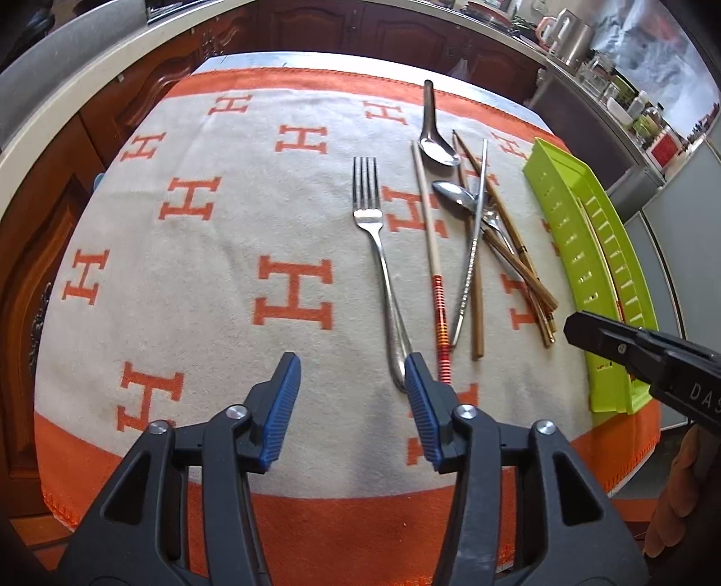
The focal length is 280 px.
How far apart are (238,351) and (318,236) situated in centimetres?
9.0

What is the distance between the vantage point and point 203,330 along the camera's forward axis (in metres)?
0.14

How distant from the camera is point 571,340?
0.11m

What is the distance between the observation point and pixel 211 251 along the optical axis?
6.48 inches

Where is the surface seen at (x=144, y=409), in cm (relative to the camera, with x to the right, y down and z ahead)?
(-12.1, 7.3, 11.5)

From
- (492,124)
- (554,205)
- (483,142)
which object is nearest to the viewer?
(554,205)

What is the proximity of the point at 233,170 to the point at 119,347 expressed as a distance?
6.23 inches

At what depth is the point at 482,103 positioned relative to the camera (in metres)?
0.34

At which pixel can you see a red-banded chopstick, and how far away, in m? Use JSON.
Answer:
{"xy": [439, 300], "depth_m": 0.170}

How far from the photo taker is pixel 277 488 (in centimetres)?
11.2

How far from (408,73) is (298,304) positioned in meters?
0.42

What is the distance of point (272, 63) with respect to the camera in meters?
0.31

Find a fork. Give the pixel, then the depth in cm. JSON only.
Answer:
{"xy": [387, 279], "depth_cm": 17.4}

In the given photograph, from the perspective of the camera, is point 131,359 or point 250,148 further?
point 250,148

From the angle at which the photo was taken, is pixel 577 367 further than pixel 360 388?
Yes

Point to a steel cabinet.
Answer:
[631, 149]

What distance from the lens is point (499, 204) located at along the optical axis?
0.735ft

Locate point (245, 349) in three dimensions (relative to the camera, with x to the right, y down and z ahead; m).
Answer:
(-0.060, 0.037, 0.143)

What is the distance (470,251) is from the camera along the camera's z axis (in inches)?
7.51

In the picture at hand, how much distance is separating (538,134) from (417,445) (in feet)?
1.62
